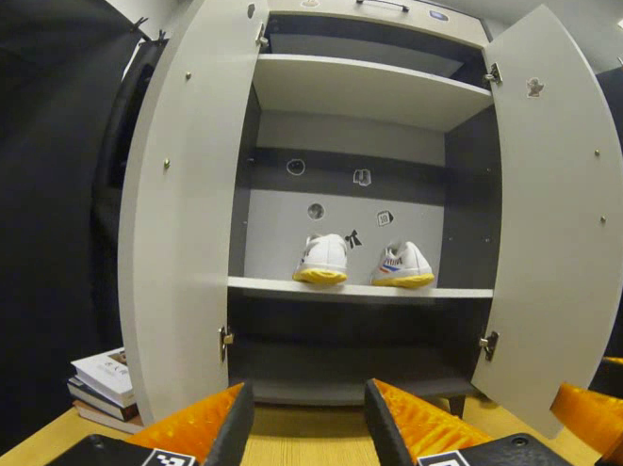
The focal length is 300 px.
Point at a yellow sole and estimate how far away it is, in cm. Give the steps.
Location: (328, 277)
Endpoints: (294, 274), (345, 279)
Apparent size = √((345 − 294)² + (279 − 274)²) = 51 px
Physical size ≈ 7.1 cm
Distance = focal length × physical size ÷ apparent size = 300 × 7.1 ÷ 51 = 41.8 cm
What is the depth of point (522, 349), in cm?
35.2
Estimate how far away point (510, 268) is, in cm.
41.5
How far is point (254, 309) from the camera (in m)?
0.669
